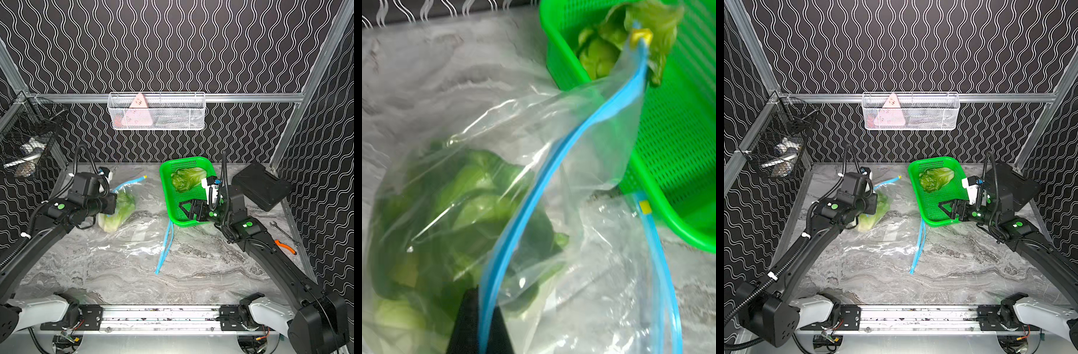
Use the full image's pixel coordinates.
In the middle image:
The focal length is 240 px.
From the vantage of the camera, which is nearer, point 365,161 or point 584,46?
point 365,161

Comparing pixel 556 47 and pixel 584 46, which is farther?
pixel 584 46

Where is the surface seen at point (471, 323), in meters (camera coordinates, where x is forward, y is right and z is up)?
(0.074, -0.021, -0.043)

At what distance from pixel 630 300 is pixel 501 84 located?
1.134 ft

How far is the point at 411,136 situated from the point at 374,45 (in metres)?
0.19

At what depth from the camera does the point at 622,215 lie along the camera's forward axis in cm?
37.9

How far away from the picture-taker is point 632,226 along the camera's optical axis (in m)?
0.38

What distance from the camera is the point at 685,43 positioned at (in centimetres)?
46.0

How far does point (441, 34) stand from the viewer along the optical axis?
0.40m

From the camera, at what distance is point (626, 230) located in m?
0.37

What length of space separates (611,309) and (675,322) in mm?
78

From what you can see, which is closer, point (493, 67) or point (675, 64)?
point (493, 67)

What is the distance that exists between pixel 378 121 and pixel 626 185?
379 millimetres

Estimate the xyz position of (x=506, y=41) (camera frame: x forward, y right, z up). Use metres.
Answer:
(0.431, -0.062, 0.232)

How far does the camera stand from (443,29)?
0.41 meters

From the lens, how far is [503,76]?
405mm

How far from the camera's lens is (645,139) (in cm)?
42.2

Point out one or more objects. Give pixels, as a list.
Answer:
- zip-top bag [584,128]
- bagged cabbage [461,219]
